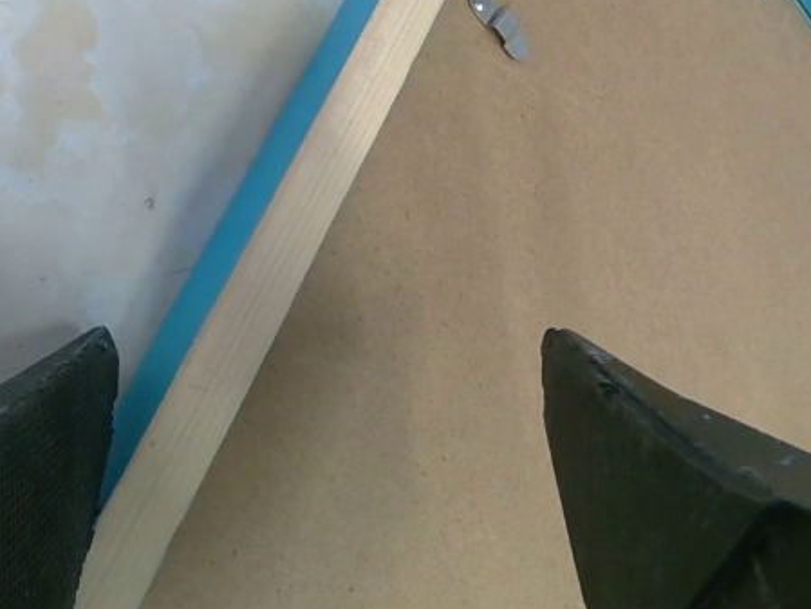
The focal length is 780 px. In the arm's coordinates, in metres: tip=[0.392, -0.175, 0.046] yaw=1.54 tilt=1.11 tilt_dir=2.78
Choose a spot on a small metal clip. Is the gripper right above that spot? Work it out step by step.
Small metal clip: pixel (495, 15)
Where the gripper would land: (269, 352)
Offset right in the image: about 0.064 m
Offset up in the image: about 0.091 m
Image right, in the arm's axes = (cos(yaw), sin(yaw)) = (cos(1.54), sin(1.54)) = (0.031, 1.000)
Image up, in the arm's axes = (-sin(yaw), cos(yaw)) = (-1.000, 0.031)
Move = offset right * image right + offset up * image up = 0.064 * (0.031, 1.000) + 0.091 * (-1.000, 0.031) = (-0.089, 0.067) m
New position = tip + move = (0.392, -0.175) + (-0.089, 0.067) = (0.303, -0.108) m
Distance to move = sqrt((-0.089)^2 + 0.067^2) = 0.111 m
Lined up (within 0.02 m)? 0.111 >= 0.02, so no
